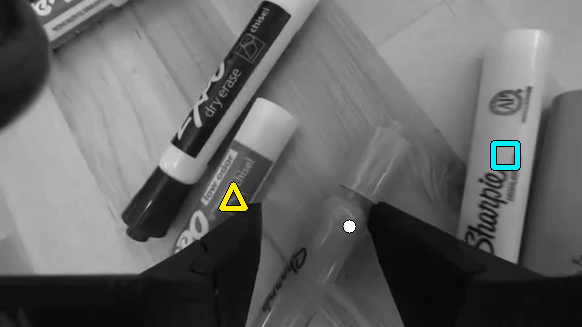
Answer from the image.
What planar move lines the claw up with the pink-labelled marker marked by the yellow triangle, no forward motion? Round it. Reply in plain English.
Move 3 centimetres to the left and 1 centimetre up to align with the pink-labelled marker marked by the yellow triangle.

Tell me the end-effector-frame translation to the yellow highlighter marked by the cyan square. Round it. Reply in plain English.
6 centimetres to the right, 3 centimetres up and 1 centimetre back, gripper frame.

